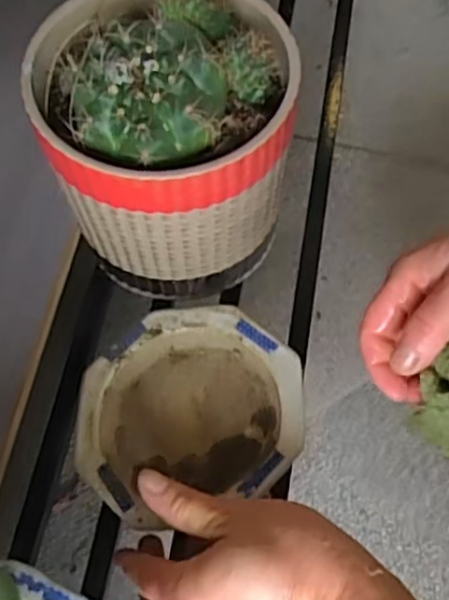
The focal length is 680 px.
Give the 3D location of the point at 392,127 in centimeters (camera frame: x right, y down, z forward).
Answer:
(16.0, -16.4, 63.6)

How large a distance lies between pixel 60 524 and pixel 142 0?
0.354 metres

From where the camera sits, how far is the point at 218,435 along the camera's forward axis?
15.01 inches

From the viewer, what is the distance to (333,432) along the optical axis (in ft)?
1.684

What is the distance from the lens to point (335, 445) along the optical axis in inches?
20.02

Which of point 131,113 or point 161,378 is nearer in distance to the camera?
point 131,113

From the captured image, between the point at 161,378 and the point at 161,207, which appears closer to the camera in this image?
the point at 161,207

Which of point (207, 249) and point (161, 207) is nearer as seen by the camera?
point (161, 207)

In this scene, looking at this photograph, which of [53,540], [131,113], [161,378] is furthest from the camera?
[53,540]

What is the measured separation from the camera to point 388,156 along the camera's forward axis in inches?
24.51

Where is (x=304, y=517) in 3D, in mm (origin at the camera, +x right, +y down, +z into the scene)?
(37, 99, 311)

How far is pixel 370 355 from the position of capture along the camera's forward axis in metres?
0.356

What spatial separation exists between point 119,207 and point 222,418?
0.133 metres

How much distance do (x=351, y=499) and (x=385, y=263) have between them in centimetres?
19.9

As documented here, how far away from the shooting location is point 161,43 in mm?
319

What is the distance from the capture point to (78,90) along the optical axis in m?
0.320

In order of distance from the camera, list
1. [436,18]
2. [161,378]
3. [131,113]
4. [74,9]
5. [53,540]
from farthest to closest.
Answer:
1. [436,18]
2. [53,540]
3. [161,378]
4. [74,9]
5. [131,113]

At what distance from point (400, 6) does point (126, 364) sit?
0.509 meters

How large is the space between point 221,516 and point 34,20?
0.499 meters

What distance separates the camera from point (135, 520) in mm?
356

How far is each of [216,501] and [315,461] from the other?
0.189 metres

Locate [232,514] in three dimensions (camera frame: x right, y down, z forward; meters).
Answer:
(0.004, 0.100, 0.319)

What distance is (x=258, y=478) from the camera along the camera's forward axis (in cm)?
35.8
